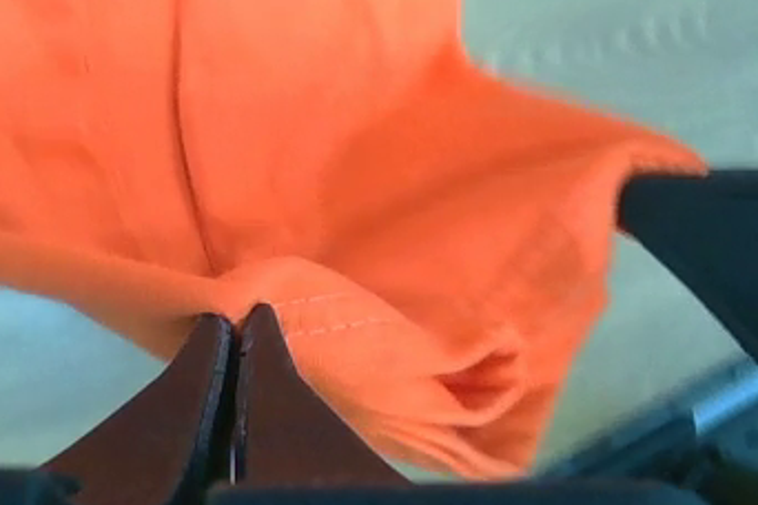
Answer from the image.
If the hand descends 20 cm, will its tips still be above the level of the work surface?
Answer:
No.
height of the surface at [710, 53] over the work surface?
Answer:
Its height is 0.0 cm.
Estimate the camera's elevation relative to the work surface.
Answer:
It's 24.4 cm up.
